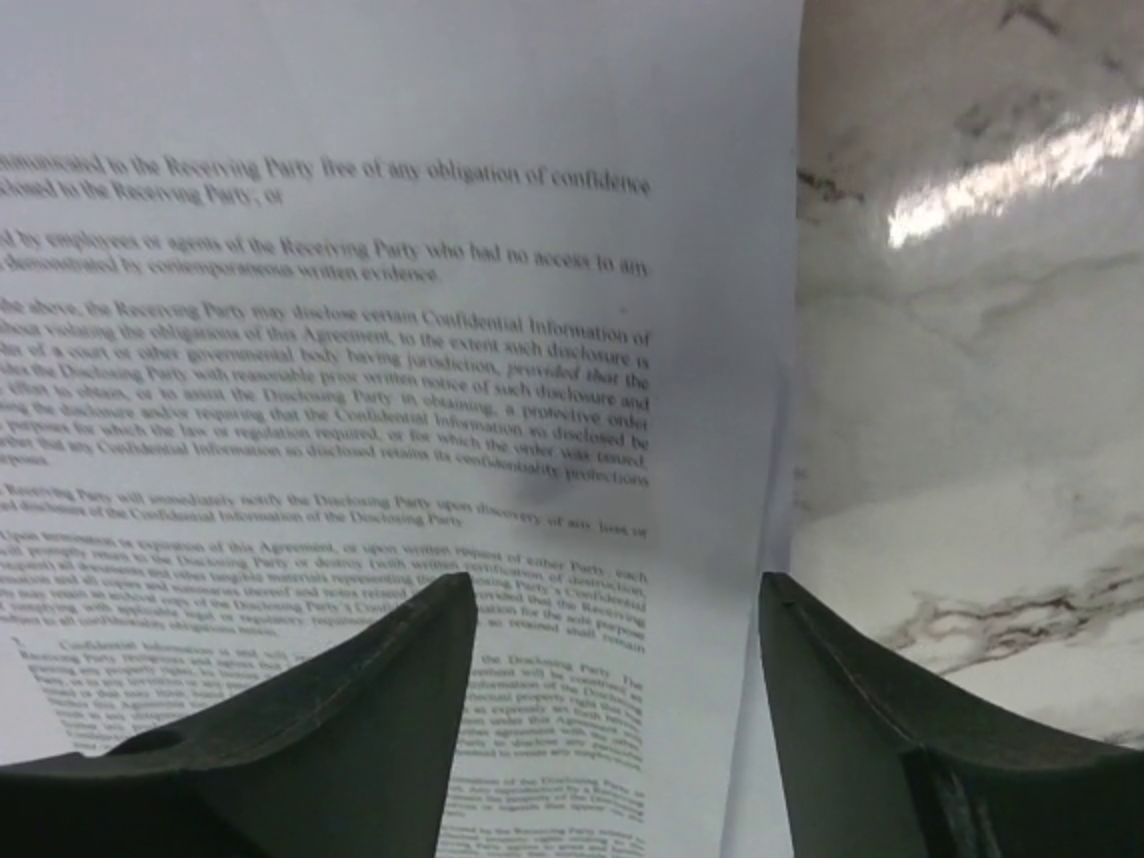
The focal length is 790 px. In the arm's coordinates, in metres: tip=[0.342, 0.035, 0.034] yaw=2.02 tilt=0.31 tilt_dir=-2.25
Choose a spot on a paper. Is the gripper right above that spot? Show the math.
Paper: pixel (393, 295)
Spot straight below the gripper: (627, 528)
Error right in the image ≈ -0.041 m
Error up in the image ≈ 0.050 m
Image right, in the arm's axes = (cos(yaw), sin(yaw)) = (cos(2.02), sin(2.02)) = (-0.434, 0.901)
Image up, in the arm's axes = (-sin(yaw), cos(yaw)) = (-0.901, -0.434)
Move = error right × image right + error up × image up = -0.041 × (-0.434, 0.901) + 0.050 × (-0.901, -0.434) = (-0.027, -0.059) m
Target = tip + move = (0.342, 0.035) + (-0.027, -0.059) = (0.315, -0.024) m
Distance to move = √((-0.027)² + (-0.059)²) = 0.065 m
Lined up (within 0.02 m)? 0.065 ≥ 0.02, so no
